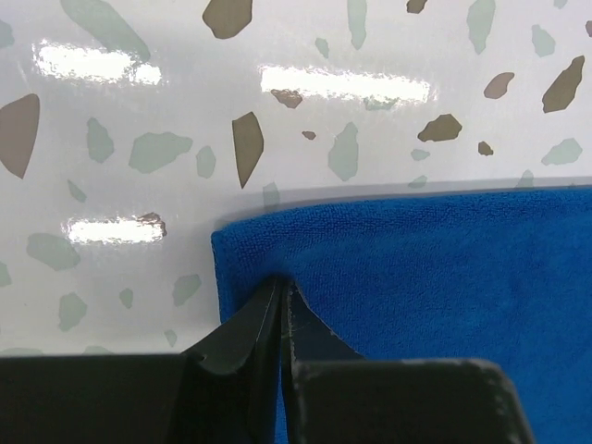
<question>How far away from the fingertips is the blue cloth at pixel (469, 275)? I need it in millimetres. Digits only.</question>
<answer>87</answer>
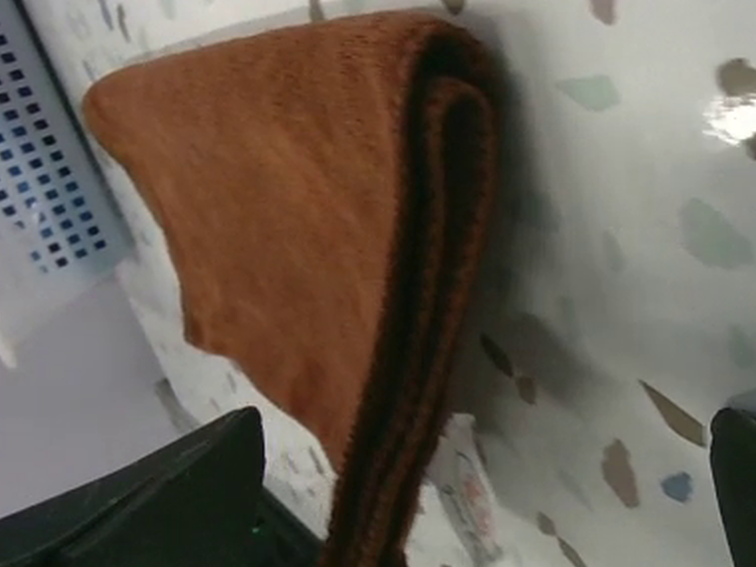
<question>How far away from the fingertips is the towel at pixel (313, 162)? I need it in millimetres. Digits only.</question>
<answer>91</answer>
